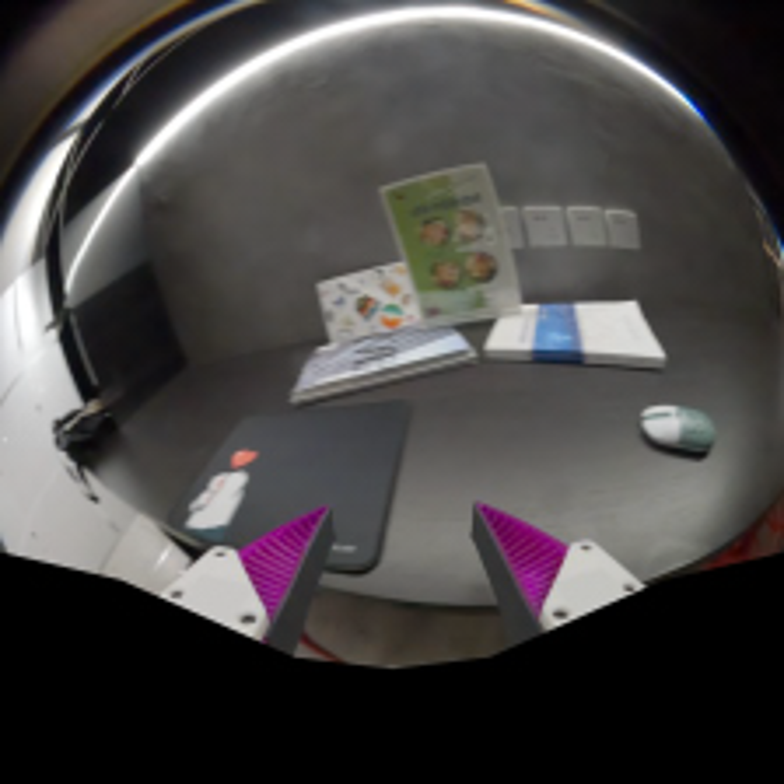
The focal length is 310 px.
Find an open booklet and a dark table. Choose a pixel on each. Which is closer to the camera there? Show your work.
Open booklet: at (379, 358), depth ≈ 53.5 cm
Dark table: at (526, 439), depth ≈ 29.6 cm
Compare the depths: 29.6 < 53.5
Closer: dark table
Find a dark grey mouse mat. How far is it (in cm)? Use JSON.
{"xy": [323, 467], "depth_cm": 33.1}
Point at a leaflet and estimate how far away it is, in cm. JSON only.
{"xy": [446, 239], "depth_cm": 52.4}
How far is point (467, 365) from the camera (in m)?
0.466
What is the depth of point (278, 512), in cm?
28.0
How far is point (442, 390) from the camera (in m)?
0.421
